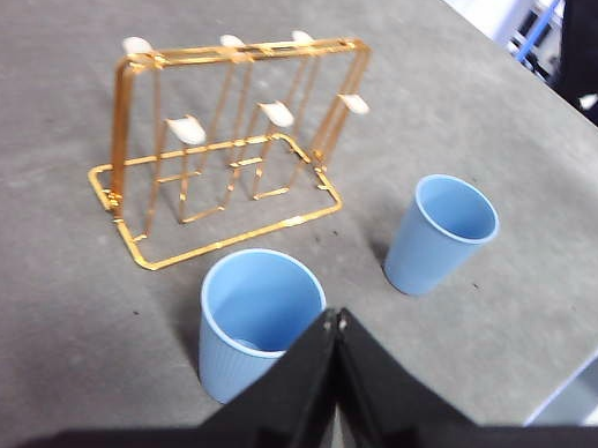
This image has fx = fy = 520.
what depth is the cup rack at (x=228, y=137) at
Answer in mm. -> 607 millimetres
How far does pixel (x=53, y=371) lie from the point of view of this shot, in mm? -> 393 millimetres
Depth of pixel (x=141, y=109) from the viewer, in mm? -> 595 millimetres
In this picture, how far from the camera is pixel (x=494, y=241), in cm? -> 62.0 centimetres
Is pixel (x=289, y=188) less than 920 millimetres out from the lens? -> yes
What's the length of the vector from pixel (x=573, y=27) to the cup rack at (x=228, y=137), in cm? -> 122.2 centimetres
